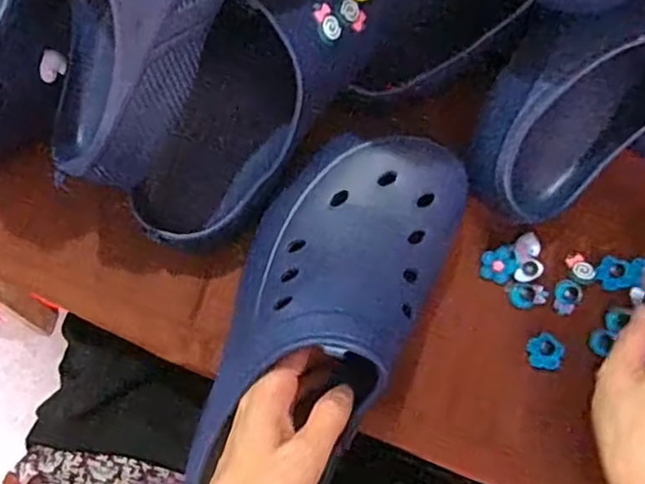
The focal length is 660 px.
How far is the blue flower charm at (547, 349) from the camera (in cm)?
46.6
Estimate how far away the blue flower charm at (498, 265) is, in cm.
47.6
